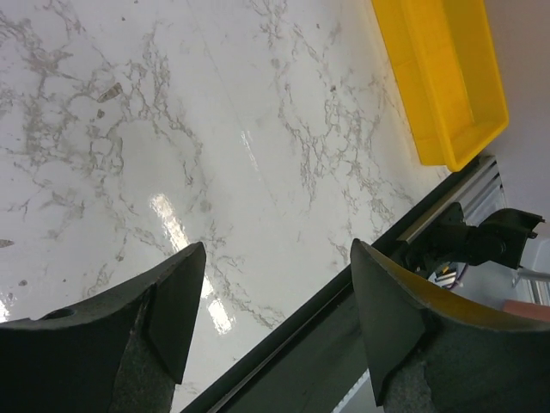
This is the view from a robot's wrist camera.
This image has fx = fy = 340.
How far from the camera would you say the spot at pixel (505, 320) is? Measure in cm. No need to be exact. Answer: around 7 centimetres
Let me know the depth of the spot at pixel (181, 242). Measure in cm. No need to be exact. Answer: around 33 centimetres
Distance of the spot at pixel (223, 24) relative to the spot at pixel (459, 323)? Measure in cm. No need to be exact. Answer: around 39 centimetres
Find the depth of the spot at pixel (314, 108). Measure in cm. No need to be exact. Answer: around 44 centimetres
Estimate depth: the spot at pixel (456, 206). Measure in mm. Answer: around 627 millimetres
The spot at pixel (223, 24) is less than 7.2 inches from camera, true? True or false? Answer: false
